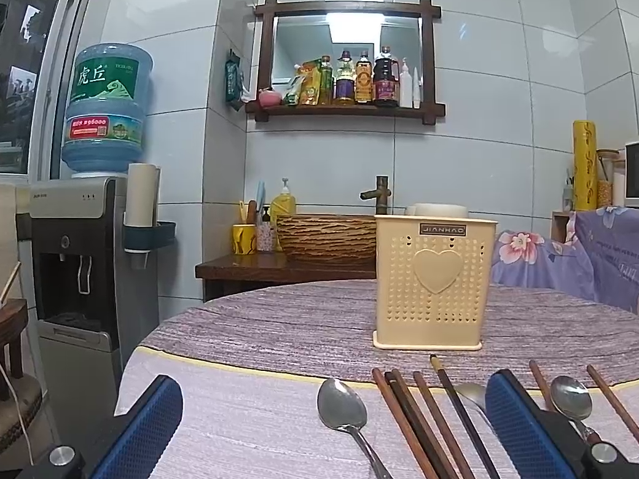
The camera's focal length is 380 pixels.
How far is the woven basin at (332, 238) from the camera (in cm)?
105.7
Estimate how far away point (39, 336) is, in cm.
86.4
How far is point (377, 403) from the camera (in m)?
0.306
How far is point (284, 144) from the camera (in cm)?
143.2
